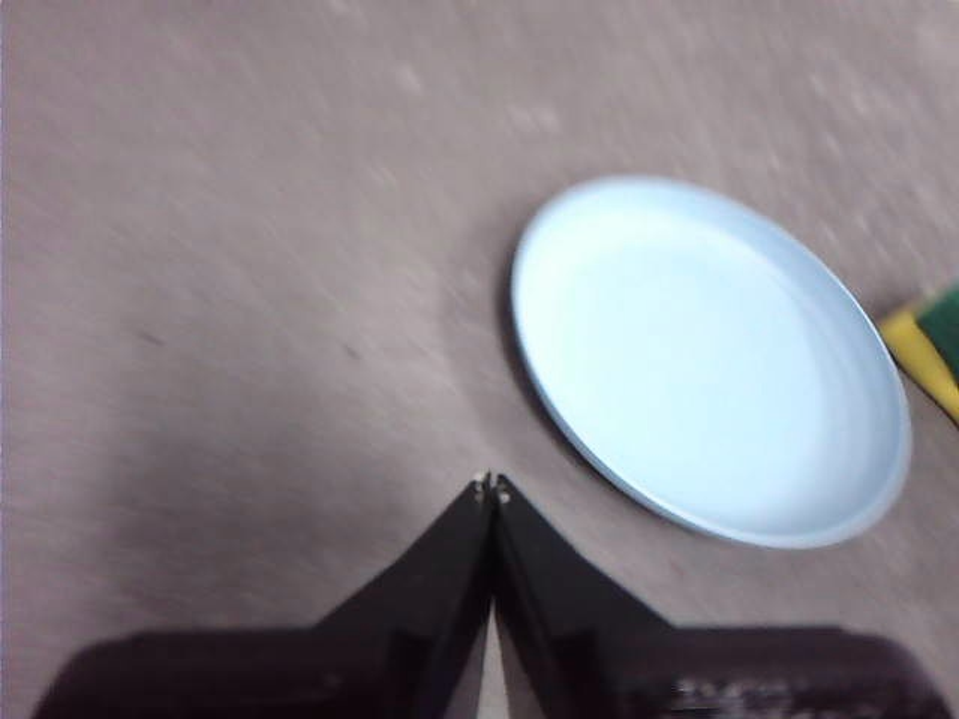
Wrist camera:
[request] How far are the gripper fingertips from the plate at (700, 355)? A rough figure will do. Reply in plain English.
[reply] The Euclidean distance from the gripper fingertips to the plate at (700, 355) is 235 millimeters.
[request] From the wrist camera view, is the sponge at (920, 336) on the gripper's left side?
[reply] no
[request] Ignoring left-right and up-down, how far ahead of the fingers along the gripper's axis is the sponge at (920, 336)? A rough figure will do. Reply in plain English.
[reply] The forward offset of the sponge at (920, 336) from the gripper's fingertips along the tool axis is 257 millimeters.
